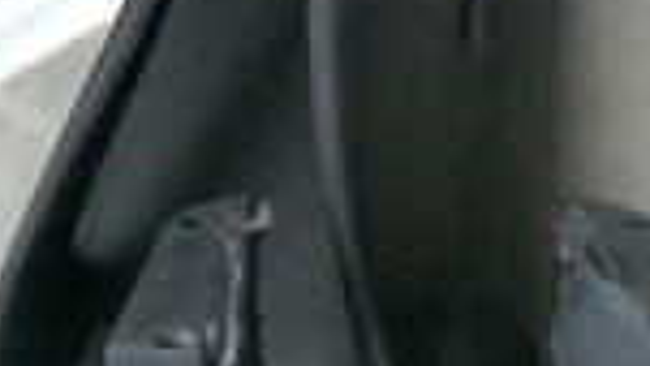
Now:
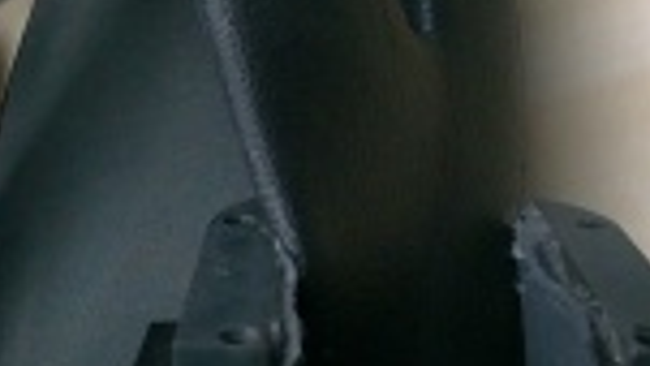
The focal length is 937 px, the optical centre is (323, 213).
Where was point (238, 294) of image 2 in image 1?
on the gripper
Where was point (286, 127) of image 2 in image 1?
moved
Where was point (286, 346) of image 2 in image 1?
on the gripper
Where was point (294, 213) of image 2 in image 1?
moved
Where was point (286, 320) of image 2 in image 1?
on the gripper
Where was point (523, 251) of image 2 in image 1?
on the gripper
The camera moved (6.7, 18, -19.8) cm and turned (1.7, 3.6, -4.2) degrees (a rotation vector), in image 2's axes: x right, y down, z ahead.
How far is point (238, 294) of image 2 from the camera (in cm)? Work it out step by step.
Same point in image 1: it moves with the camera, so can't triangulate
Estimated depth: about 8.1 cm
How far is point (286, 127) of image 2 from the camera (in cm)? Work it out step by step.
Same point in image 1: it moved, so can't triangulate
Estimated depth: about 8.7 cm
